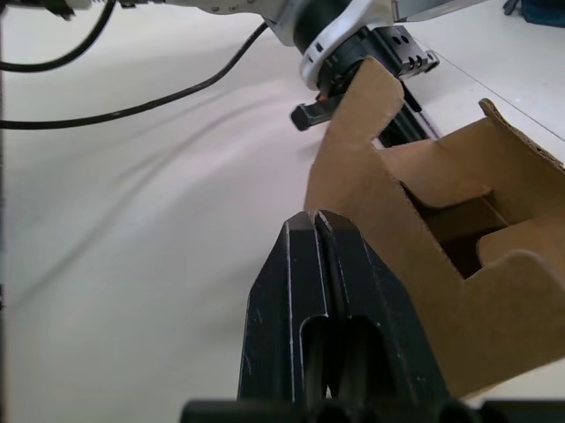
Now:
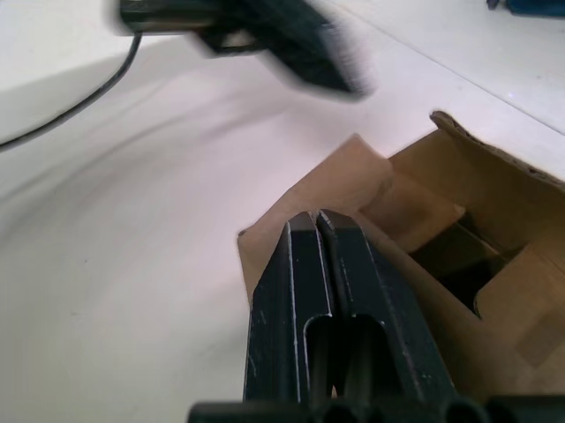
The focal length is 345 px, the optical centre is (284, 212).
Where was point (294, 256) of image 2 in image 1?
on the gripper
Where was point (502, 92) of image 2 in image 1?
[510, 97]
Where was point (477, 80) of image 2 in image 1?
[488, 84]
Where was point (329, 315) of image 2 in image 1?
on the gripper
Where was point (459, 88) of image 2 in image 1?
[471, 90]
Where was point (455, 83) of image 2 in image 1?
[467, 85]
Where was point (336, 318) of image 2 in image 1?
on the gripper
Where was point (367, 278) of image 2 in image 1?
on the gripper
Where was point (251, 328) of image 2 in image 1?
on the gripper
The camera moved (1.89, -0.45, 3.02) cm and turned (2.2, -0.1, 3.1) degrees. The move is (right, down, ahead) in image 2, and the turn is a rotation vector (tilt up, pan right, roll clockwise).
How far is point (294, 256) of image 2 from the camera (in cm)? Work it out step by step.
In image 1: it moves with the camera, so can't triangulate
Depth ≈ 7.0 cm
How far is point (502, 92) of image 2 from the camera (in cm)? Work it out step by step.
In image 1: (510, 97)
Lens distortion: small
Corrected for the turn = (510, 97) rotated by (-2.2, 0.1, -3.1) degrees = (502, 100)
Parallax in y = 100 − 92 = 8 px, too small to triangulate
Depth ≈ 27.9 cm
